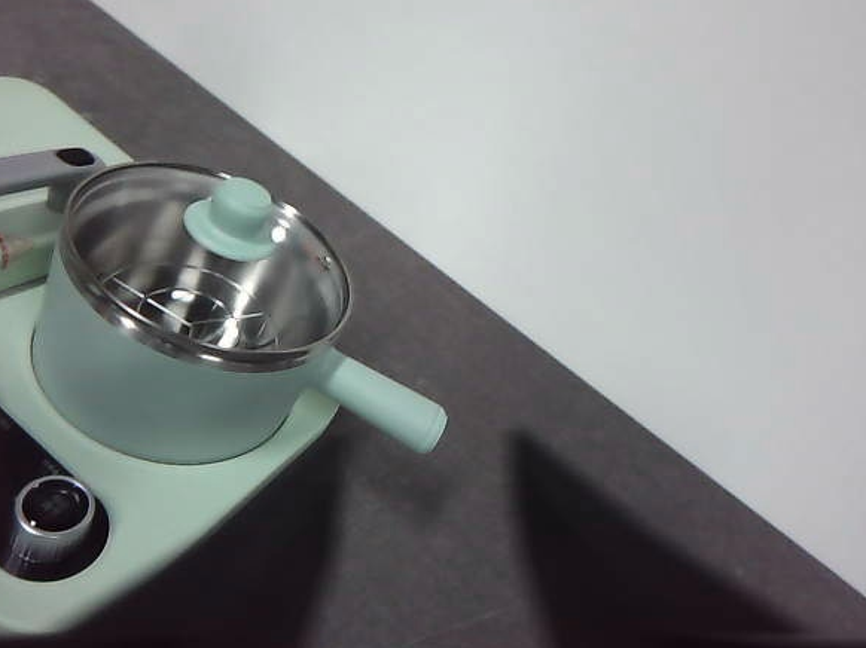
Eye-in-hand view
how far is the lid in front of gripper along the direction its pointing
299 mm.
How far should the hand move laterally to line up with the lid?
135 mm left.
